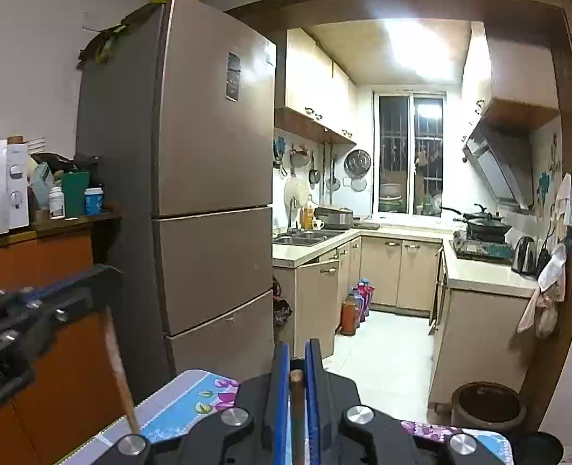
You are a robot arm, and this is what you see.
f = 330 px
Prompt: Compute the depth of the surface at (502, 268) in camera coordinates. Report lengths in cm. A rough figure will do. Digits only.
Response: 162

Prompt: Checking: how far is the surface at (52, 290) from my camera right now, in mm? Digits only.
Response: 116

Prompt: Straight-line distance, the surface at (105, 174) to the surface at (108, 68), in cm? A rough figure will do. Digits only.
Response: 40

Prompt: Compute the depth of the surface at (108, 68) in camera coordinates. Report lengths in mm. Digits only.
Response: 966

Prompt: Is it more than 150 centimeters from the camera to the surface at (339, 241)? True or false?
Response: True.

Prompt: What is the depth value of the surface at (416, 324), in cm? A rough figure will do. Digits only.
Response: 272

